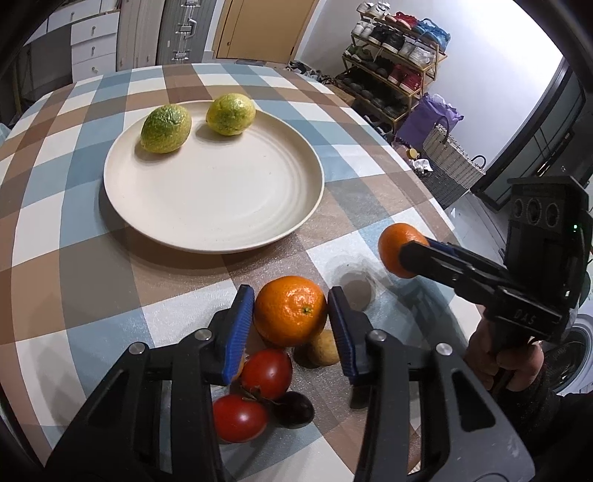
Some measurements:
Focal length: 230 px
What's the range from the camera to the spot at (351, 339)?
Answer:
around 75 millimeters
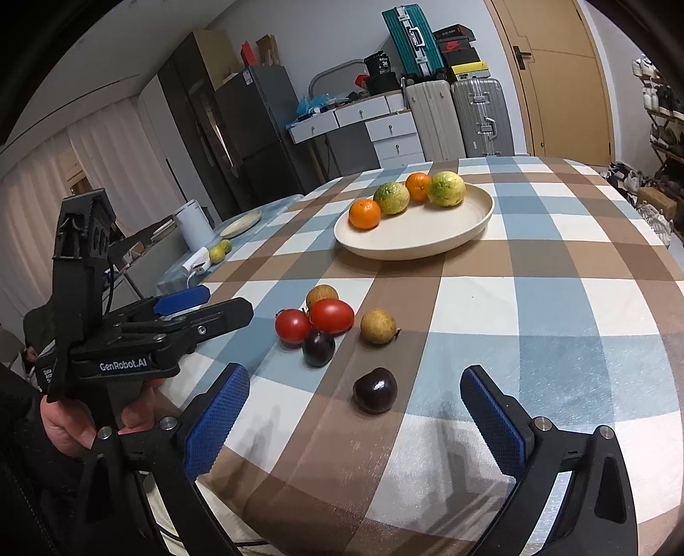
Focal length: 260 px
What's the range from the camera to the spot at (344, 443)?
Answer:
around 152 millimeters
